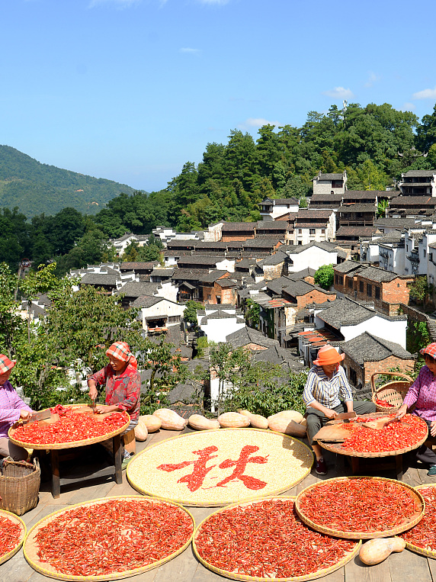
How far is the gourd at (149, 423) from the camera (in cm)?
629.3
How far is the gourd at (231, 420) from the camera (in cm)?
631.6
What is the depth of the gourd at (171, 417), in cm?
635.9
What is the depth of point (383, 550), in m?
3.637
